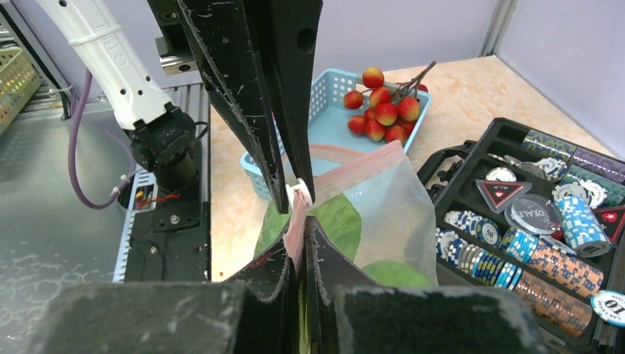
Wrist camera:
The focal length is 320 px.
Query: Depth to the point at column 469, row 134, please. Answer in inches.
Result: 23.9 in
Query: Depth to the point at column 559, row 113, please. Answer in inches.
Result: 25.2 in
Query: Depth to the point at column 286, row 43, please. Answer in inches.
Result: 4.6 in
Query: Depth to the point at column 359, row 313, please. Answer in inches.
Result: 1.3 in
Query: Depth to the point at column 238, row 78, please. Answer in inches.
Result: 4.7 in
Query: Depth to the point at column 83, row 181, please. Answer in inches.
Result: 22.0 in
